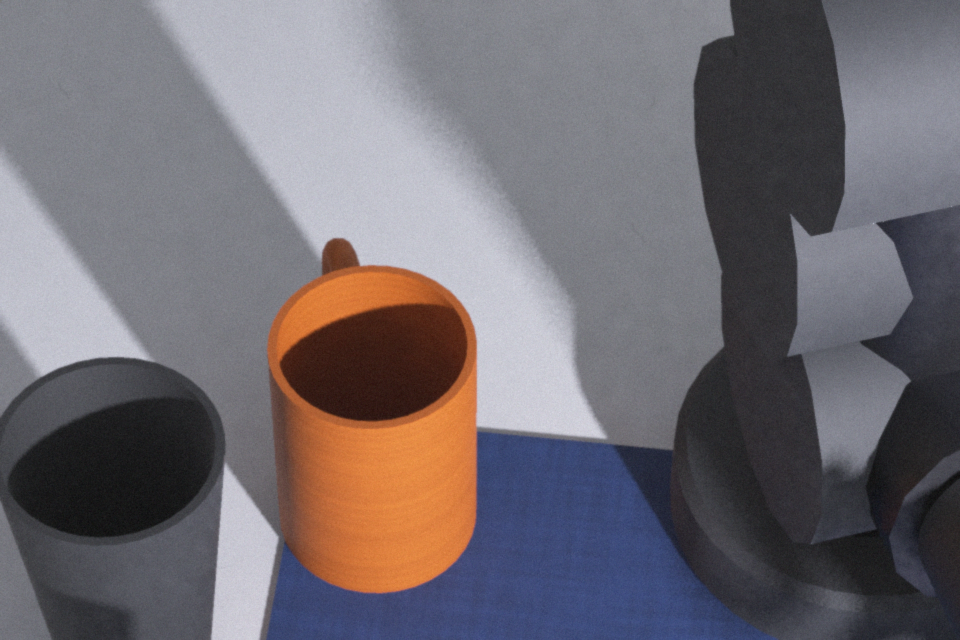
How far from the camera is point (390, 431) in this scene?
1036 millimetres

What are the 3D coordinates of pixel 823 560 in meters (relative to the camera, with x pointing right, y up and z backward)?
(0.111, -0.077, -1.071)

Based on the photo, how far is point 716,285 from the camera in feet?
3.906

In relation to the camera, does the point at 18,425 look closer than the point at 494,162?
Yes

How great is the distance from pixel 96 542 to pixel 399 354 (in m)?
0.156

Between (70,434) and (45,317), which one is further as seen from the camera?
(45,317)

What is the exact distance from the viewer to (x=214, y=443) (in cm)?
101.7

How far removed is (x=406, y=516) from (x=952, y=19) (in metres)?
0.291

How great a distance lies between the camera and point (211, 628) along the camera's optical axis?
1.082 meters

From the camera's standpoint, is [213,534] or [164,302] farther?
[164,302]

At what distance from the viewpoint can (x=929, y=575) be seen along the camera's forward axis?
97.9 centimetres

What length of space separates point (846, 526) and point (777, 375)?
0.051m

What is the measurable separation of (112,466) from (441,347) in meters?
0.115

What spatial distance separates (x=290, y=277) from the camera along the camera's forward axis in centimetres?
119.2

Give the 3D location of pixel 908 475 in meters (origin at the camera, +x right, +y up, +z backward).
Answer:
(0.126, -0.046, -0.975)

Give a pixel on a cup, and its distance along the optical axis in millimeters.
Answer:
[116,482], 1070 millimeters

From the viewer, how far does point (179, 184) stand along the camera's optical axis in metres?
1.220

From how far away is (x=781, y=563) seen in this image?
1.070 metres
